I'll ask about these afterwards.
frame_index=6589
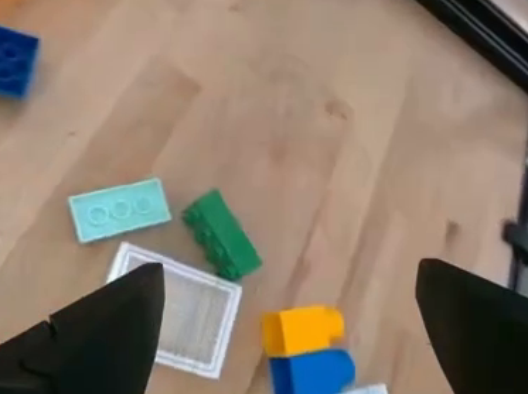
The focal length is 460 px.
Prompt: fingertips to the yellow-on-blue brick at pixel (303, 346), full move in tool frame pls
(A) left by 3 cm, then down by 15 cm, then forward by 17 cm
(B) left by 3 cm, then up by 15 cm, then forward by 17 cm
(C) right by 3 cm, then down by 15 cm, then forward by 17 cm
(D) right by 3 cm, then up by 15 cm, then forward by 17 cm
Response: C

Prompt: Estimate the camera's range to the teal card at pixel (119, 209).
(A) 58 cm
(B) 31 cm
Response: B

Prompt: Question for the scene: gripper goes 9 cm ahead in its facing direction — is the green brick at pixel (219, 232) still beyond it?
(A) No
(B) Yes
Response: B

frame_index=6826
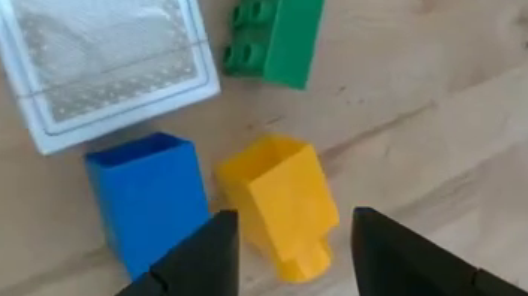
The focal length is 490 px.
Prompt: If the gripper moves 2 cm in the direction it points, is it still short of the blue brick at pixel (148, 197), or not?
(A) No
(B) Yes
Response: B

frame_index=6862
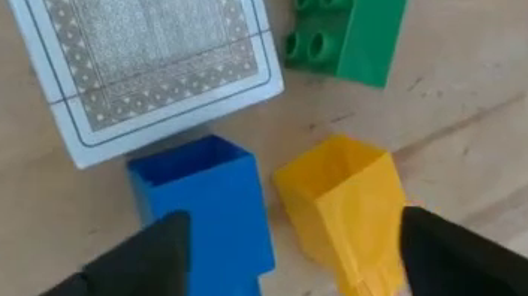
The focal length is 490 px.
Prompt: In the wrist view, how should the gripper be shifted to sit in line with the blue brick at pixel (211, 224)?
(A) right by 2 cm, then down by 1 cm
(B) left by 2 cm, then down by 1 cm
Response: B

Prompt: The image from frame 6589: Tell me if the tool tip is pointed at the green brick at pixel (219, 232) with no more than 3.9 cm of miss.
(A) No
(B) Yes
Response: A

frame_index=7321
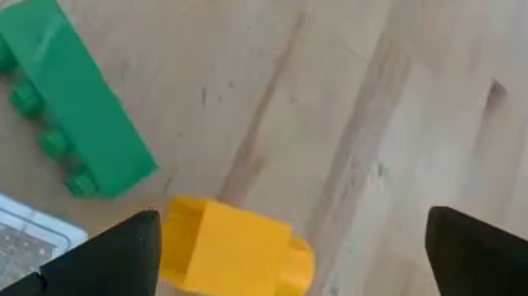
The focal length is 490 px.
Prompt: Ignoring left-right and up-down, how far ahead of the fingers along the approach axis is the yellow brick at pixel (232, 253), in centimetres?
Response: 5 cm

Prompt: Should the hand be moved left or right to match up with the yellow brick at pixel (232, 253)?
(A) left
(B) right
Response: A

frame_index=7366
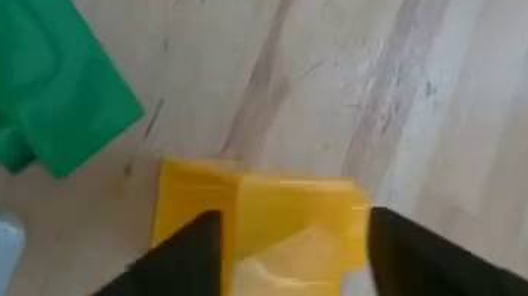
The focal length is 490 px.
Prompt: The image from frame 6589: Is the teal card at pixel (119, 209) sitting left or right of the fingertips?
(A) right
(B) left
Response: B

